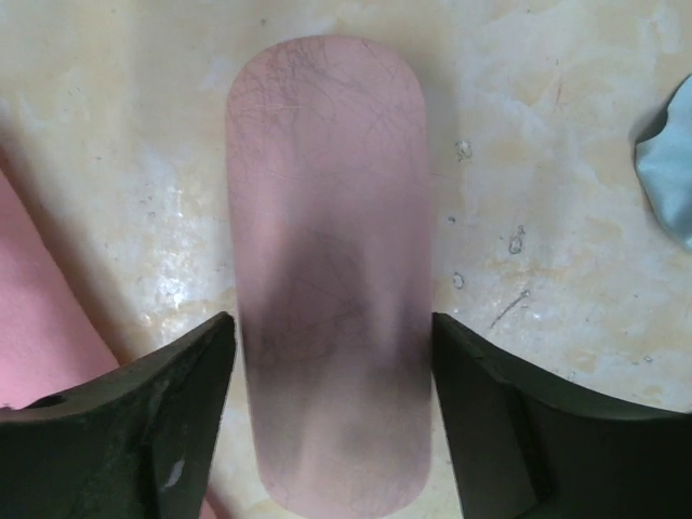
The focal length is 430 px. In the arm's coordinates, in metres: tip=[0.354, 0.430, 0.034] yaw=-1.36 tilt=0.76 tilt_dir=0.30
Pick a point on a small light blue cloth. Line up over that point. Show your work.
Small light blue cloth: pixel (664, 156)
Where the gripper would land: (335, 320)
Offset right in the image ≈ 0.111 m
Offset up in the image ≈ 0.058 m
Image right, in the arm's axes = (cos(yaw), sin(yaw)) = (cos(-1.36), sin(-1.36)) = (0.209, -0.978)
Image up, in the arm's axes = (-sin(yaw), cos(yaw)) = (0.978, 0.209)
Move = offset right × image right + offset up × image up = 0.111 × (0.209, -0.978) + 0.058 × (0.978, 0.209) = (0.080, -0.096) m
Goal = tip + move = (0.354, 0.430) + (0.080, -0.096) = (0.434, 0.334) m
Distance to move = √(0.080² + (-0.096)²) = 0.125 m
Lined up before the move (within 0.02 m)? 0.125 ≥ 0.02, so no
